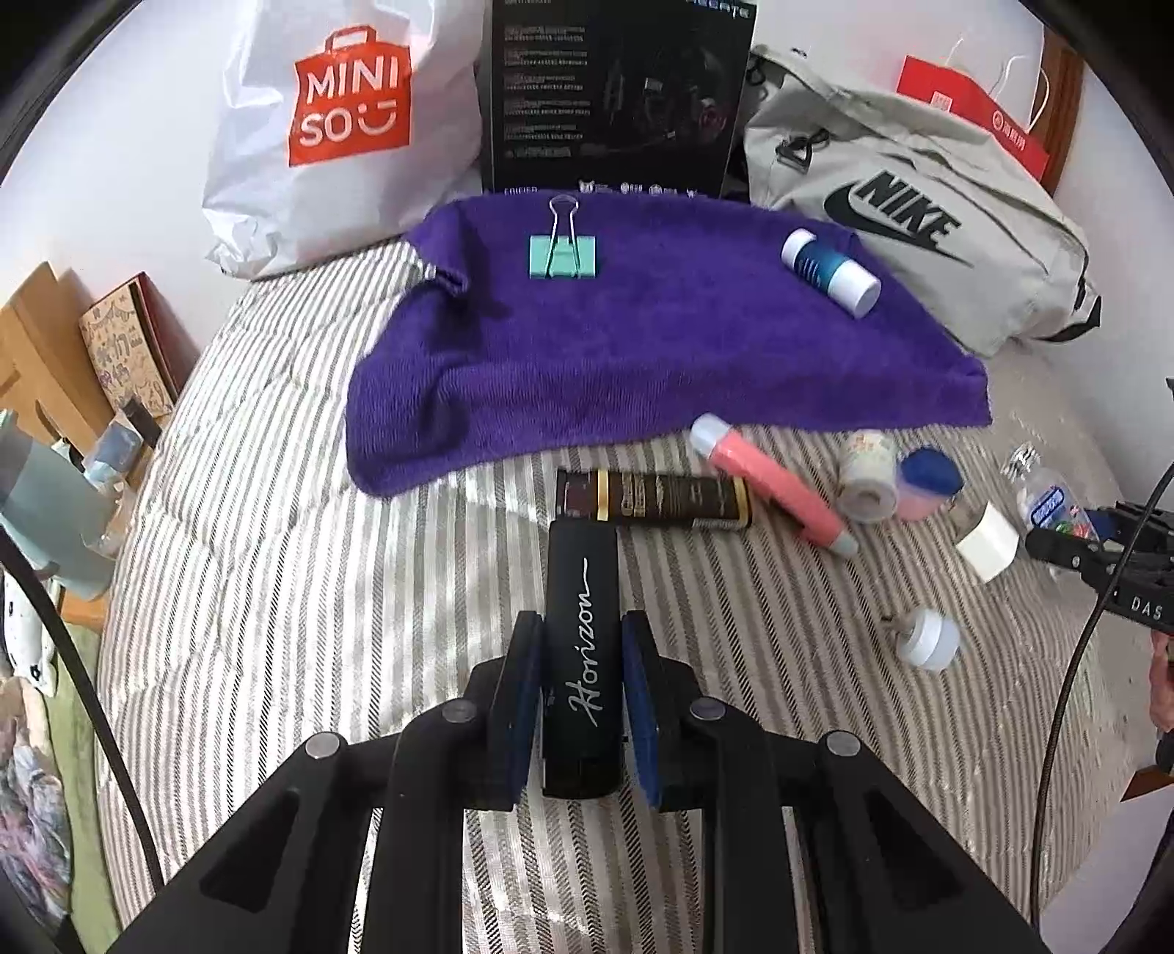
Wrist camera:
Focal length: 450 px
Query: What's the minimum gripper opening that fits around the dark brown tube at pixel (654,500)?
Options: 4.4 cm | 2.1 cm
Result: 2.1 cm
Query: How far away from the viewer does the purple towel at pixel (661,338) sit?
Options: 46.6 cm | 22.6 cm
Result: 22.6 cm
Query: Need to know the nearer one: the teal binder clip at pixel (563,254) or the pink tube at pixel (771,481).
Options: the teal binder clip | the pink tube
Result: the pink tube
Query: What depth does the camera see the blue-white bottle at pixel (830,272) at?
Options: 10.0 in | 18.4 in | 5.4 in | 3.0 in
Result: 10.0 in
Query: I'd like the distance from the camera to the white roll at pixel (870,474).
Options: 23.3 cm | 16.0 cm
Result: 16.0 cm
